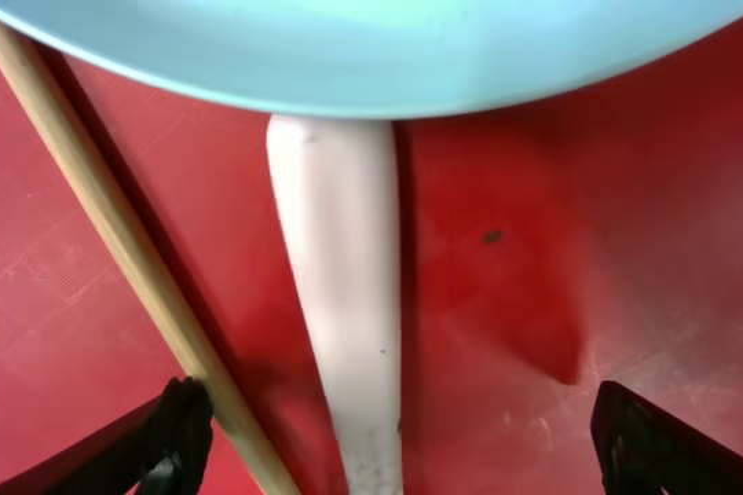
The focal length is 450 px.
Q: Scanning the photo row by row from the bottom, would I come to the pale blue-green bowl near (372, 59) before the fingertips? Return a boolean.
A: False
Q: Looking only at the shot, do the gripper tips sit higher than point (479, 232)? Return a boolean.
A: False
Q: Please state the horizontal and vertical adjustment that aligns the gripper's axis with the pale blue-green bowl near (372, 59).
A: Left: 4 mm / up: 68 mm
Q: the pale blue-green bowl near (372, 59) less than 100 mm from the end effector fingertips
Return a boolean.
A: True
